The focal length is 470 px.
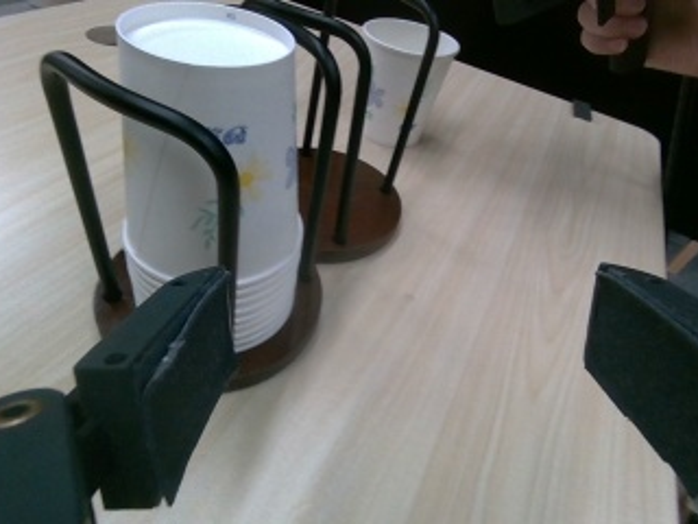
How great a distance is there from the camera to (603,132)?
1.601 ft

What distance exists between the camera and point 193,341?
78mm

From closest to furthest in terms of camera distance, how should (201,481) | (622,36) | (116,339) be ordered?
(116,339)
(201,481)
(622,36)

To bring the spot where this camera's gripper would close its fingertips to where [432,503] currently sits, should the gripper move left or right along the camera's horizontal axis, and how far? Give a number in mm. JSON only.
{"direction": "right", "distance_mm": 20}

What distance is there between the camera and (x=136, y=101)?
12.0 cm

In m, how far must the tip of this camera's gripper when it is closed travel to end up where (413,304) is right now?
0.155

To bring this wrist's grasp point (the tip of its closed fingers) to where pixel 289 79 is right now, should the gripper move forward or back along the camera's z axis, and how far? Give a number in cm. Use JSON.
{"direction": "forward", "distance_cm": 3.8}

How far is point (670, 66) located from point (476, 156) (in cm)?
15.1

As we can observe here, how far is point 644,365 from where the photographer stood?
3.01 inches

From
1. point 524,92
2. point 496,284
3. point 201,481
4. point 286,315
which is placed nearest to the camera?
point 201,481

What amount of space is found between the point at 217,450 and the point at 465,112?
15.30 inches

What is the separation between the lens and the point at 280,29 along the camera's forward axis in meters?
0.160

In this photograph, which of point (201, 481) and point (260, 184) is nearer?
point (260, 184)

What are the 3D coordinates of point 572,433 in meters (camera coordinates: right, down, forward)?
(0.107, 0.082, 0.222)

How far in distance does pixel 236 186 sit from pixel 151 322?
65 mm

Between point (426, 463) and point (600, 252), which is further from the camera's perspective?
point (600, 252)

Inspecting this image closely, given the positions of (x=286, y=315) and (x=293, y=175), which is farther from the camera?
(x=286, y=315)

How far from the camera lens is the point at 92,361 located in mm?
64

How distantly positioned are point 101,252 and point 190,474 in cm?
9.6

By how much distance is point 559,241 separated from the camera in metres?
0.333

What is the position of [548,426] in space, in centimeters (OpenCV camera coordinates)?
(9.5, 7.9, 22.2)

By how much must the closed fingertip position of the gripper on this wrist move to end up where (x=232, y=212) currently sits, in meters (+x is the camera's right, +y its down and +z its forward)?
(-0.048, -0.021, 0.025)

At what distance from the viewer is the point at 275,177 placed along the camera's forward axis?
164 mm

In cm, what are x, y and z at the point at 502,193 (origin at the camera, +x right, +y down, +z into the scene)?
(12.0, -5.4, 36.5)

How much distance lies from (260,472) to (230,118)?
0.133 meters

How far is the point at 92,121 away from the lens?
13.30 inches

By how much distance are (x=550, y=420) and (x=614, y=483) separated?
36mm
